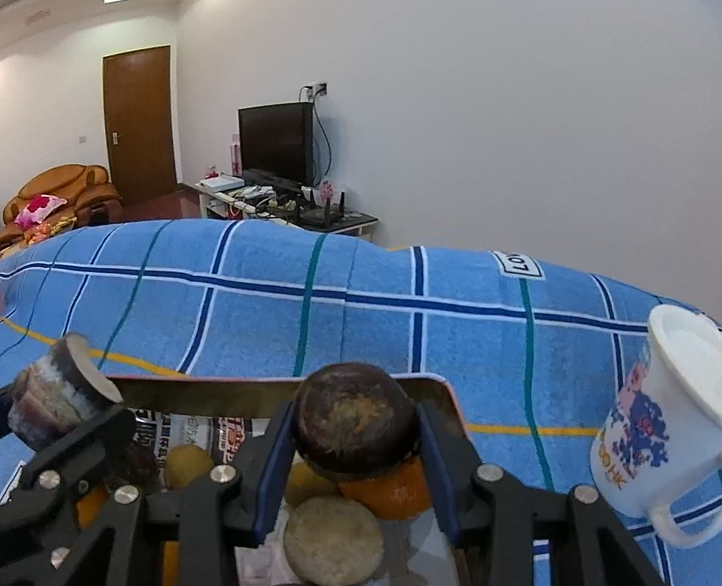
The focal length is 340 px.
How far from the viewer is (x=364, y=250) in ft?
0.792

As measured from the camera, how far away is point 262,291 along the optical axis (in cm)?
22.9

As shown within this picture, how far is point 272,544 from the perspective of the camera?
0.112m

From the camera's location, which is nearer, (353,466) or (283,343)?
(353,466)

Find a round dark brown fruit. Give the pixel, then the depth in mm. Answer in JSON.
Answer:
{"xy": [355, 425], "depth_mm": 97}

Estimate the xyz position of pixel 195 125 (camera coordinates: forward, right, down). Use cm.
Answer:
(296.2, -173.4, -184.7)

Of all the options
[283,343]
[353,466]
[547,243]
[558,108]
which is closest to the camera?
[353,466]

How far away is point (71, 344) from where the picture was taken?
0.087 m

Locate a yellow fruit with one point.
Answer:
(188, 463)

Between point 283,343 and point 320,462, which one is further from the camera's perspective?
point 283,343

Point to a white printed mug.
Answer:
[680,422]

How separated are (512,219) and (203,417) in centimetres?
110.3

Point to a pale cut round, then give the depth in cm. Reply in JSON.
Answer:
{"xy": [333, 539], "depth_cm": 9.0}

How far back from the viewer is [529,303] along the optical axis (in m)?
0.209

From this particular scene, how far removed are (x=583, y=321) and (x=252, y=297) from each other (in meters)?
0.237

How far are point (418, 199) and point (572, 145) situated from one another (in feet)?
2.171

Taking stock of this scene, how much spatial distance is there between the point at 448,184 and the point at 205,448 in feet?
3.980

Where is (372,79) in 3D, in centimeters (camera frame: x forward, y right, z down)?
(125.2, 5.5, -93.9)

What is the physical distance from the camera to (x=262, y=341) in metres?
0.216

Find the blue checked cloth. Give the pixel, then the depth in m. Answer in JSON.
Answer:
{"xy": [363, 291], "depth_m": 0.221}

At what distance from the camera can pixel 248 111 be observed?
1796mm

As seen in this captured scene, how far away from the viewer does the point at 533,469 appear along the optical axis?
150mm
